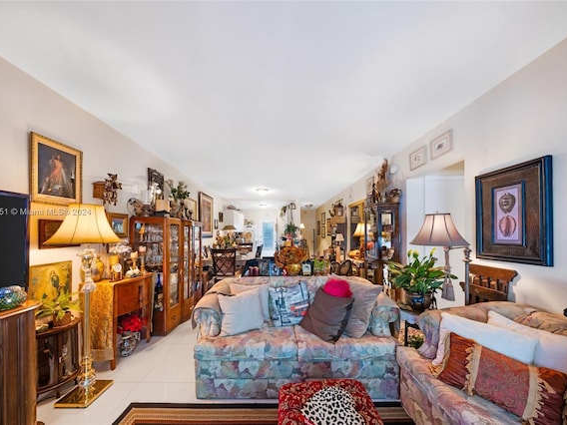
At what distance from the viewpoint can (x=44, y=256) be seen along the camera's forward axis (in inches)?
80.1

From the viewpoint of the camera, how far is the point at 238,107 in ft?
7.82

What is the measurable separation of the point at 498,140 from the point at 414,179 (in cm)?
140

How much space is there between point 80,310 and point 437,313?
117 inches

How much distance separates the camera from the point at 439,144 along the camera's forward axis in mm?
2838

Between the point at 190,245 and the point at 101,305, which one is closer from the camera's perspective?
the point at 101,305

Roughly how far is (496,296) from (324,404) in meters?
1.72

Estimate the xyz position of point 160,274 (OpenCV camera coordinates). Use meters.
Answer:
(-1.70, 0.86, 3.41)

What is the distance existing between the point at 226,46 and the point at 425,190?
10.3 ft

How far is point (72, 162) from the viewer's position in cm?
230

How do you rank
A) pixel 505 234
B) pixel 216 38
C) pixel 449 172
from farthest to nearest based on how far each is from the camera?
pixel 449 172, pixel 505 234, pixel 216 38

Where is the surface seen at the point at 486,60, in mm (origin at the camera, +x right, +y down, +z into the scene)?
(1448, -1086, 1773)

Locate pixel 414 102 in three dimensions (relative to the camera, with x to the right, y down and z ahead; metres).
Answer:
(1.23, -1.04, 2.34)

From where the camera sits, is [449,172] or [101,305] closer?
[101,305]

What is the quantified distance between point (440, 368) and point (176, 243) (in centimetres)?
347

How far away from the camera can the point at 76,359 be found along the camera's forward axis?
2162 mm

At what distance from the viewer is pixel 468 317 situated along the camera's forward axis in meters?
1.78

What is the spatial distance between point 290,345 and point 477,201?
213 centimetres

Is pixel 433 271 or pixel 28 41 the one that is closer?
pixel 28 41

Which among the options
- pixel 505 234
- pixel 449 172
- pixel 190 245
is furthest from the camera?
pixel 190 245

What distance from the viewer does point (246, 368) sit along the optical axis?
2095mm

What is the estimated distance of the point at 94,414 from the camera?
6.24 ft

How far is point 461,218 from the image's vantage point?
3.43 meters
